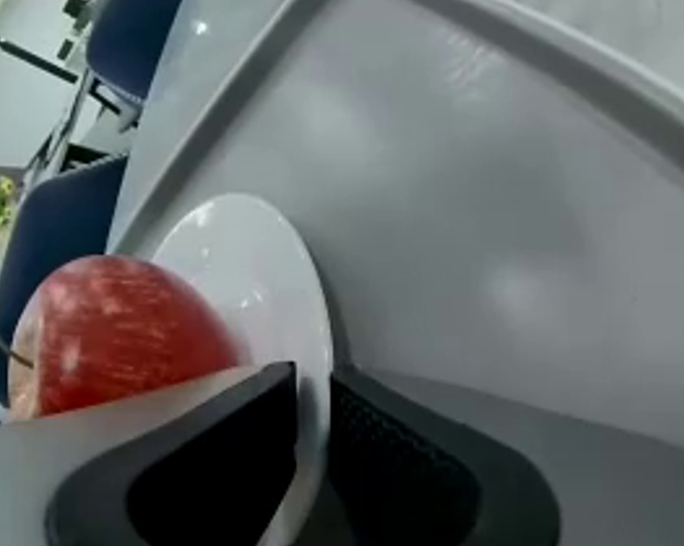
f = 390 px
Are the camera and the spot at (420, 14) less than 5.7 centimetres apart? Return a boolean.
False
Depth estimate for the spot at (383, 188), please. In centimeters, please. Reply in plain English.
14.0 centimetres.
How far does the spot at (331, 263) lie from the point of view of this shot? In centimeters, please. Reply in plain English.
I'd estimate 15.0 centimetres.
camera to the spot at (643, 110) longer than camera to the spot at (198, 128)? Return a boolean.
False
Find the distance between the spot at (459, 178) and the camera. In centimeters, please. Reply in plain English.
Approximately 12.1 centimetres.
